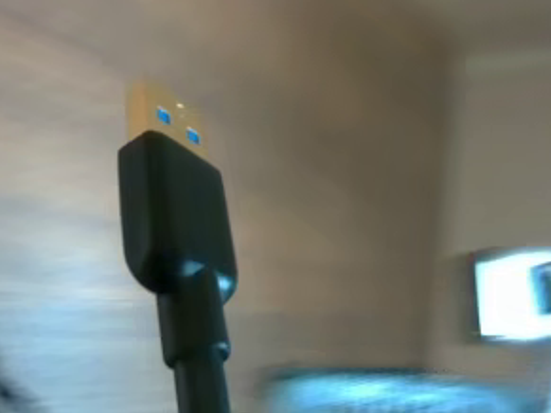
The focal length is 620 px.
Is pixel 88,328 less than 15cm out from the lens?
no
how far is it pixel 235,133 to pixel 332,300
Roughly 22.1cm.
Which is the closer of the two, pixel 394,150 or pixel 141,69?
It's pixel 141,69.
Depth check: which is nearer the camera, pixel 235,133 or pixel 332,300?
Pixel 235,133 is nearer the lens.
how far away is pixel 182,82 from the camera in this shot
The camera is 43.9cm from pixel 182,82.
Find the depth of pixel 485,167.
Somewhere near 89.2cm.
